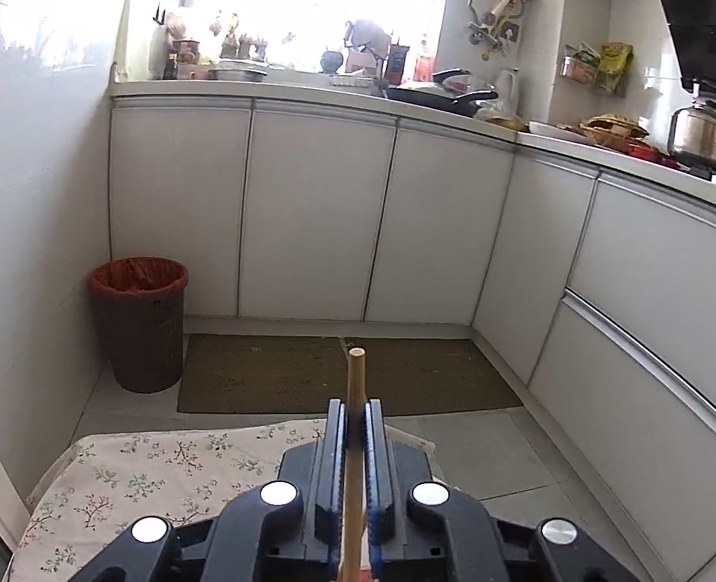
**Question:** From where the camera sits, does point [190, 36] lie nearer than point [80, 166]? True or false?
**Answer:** False.

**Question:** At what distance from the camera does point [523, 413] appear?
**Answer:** 44.8 in.

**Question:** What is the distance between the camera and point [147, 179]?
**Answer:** 39.7 in.

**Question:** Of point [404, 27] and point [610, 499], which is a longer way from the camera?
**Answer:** Point [404, 27].

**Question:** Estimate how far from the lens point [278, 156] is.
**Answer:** 42.2 in.

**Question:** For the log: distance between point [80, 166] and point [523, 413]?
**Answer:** 54.1 in.

